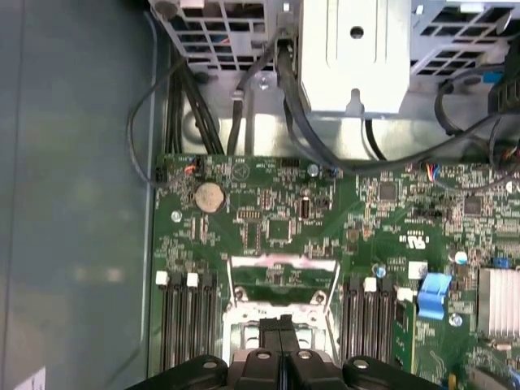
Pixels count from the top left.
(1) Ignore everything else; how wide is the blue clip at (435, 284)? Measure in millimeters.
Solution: about 17 millimetres
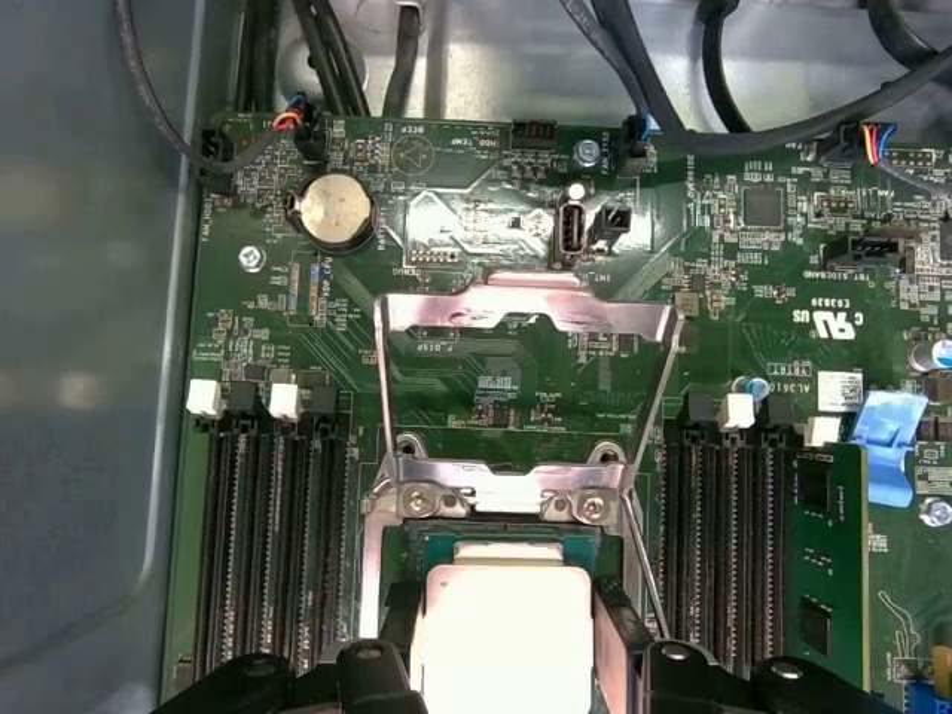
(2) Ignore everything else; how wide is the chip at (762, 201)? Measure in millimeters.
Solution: about 11 millimetres
